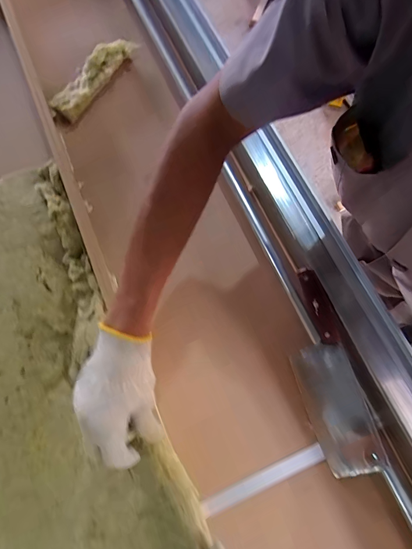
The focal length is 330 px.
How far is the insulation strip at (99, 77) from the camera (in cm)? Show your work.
Edge pixels: (125, 40), (55, 120)
Actual size ≈ 22.1 cm
Apparent size = √((125 - 55)² + (120 - 40)²) = 106 px
Distance = focal length · actual size / apparent size = 330 · 22.1 / 106 = 68.8 cm
